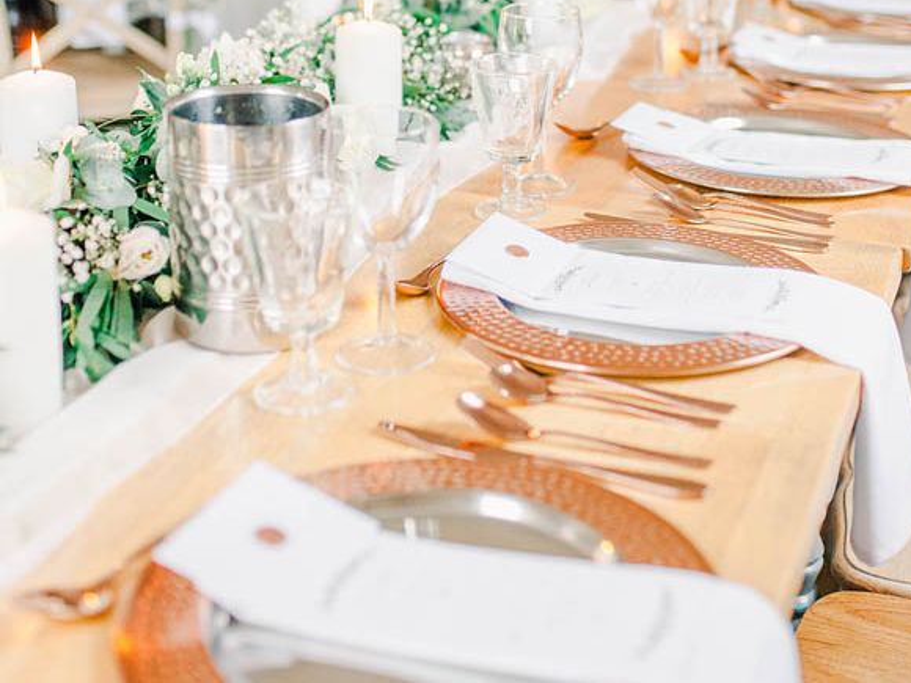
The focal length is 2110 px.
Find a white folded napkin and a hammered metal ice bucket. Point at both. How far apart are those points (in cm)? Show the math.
White folded napkin: pixel (465, 600), depth ≈ 113.0 cm
Hammered metal ice bucket: pixel (209, 189), depth ≈ 140.9 cm
Difference in the image plane ≈ 28.6 cm
Depth difference = 140.9 - 113.0 = 27.9 cm
Distance = √(difference in the image plane² + depth difference²) = √(28.6² + 27.9²) = 40.0 cm
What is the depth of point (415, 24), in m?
2.031
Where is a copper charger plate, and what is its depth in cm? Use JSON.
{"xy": [592, 504], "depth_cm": 123.7}
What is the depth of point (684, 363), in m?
1.410
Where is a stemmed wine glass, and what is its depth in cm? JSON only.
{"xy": [385, 215], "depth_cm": 140.6}
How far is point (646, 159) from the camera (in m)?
1.879
